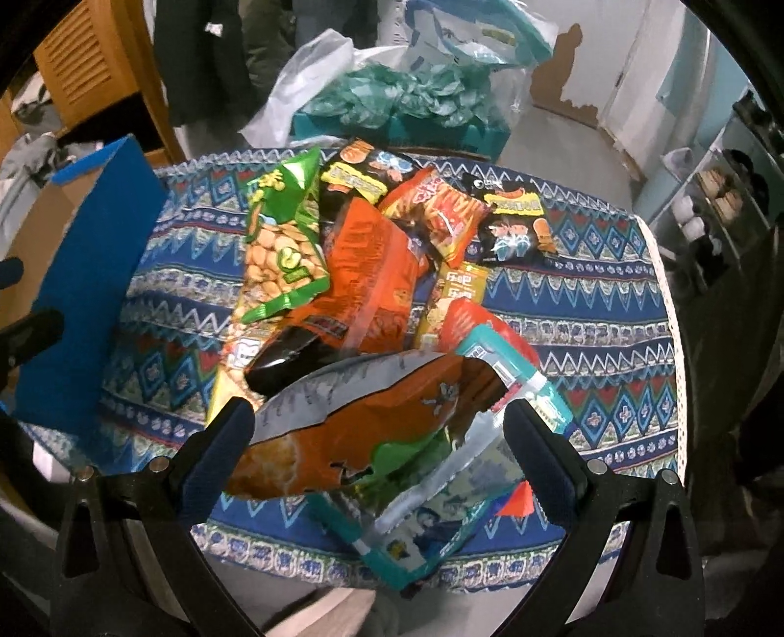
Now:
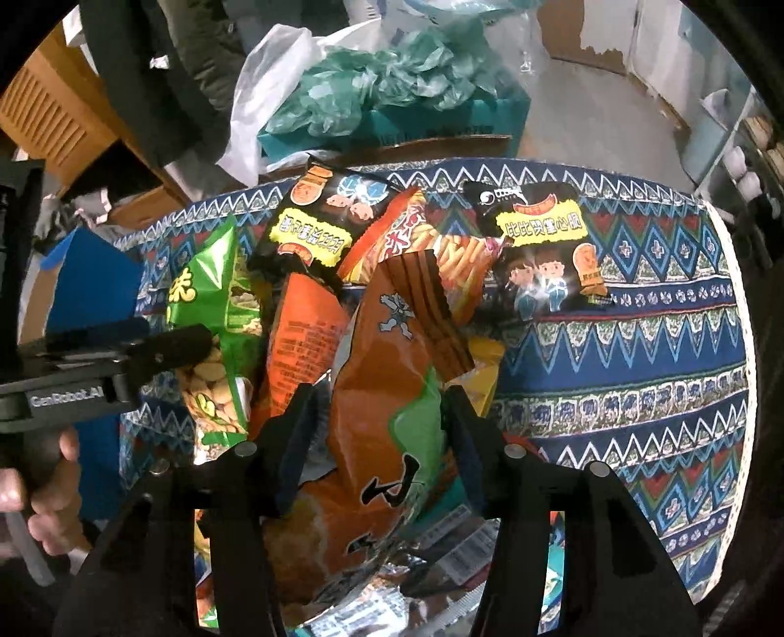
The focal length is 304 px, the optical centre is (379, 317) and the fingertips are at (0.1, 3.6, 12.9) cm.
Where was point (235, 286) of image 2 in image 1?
[310, 193]
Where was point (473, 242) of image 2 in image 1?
[473, 200]
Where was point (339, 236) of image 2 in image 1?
[379, 186]
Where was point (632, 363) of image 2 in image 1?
[575, 306]
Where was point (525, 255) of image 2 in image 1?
[502, 219]
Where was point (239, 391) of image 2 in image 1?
[320, 252]
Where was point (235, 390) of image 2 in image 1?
[317, 249]
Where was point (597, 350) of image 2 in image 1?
[549, 292]
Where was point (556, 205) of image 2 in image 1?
[524, 194]
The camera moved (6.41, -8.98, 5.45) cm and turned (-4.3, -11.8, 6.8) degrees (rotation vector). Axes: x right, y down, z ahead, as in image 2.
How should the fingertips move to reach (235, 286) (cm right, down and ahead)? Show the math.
Match in image 1: (310, 193)
Lens distortion: small
With the camera's turn undone = (310, 193) rotated by (4.3, 11.8, -6.8) degrees = (357, 175)
Shift in x = 357 − 235 = 122 px
Pixels from centre = 357 − 379 = -22 px
Depth = (focal length × move right − pixels from centre × move ahead) / shift = (304 × 6.41 − (-22) × 5.45) / 122 = (1948.64 − (-119.9)) / 122 = 2068.54 / 122 = 17.0 cm
Right of the camera ≈ -8.8 cm
Down from the camera ≈ -1.8 cm
Offset = (right, down, depth) − fingertips = (-8.8, -1.8, 17.0) − (0.1, 3.6, 12.9) = (-8.9, -5.4, 4.1) cm
Is that point where the fingertips would close? no
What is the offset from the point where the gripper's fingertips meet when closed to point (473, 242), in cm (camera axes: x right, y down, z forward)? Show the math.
Match in image 1: (473, 200)
Lens distortion: too large to triangulate
Depth ≈ 15.8 cm
Right of the camera ≈ 5.2 cm
Down from the camera ≈ -4.1 cm
Offset = (right, down, depth) − fingertips = (5.2, -4.1, 15.8) − (0.1, 3.6, 12.9) = (5.1, -7.7, 2.9) cm
Is that point where the fingertips would close? no
